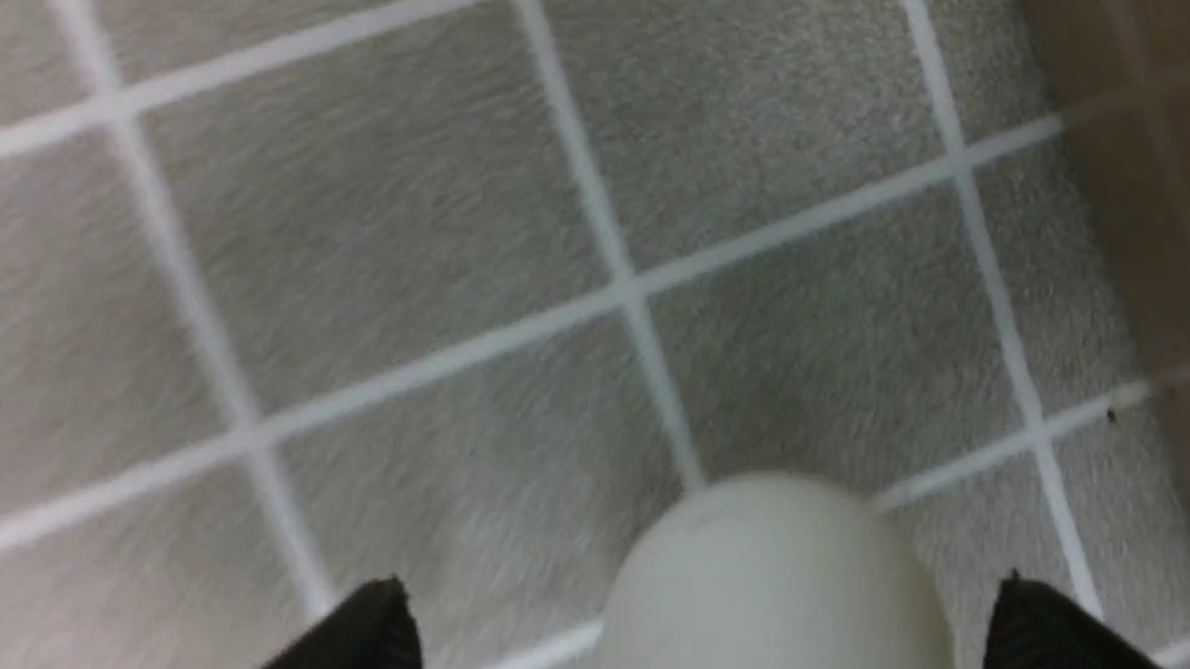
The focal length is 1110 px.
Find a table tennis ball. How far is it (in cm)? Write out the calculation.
Position in the image: (775, 648)
Edges: (599, 643), (951, 643)
Apparent size = 951 - 599 = 352 px
Physical size ~ 3.8 cm
Distance = focal length * physical size / apparent size = 1110 * 3.8 / 352 = 12.0 cm
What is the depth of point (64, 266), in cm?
12.4
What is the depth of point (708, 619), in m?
0.112
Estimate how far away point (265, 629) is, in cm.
13.3
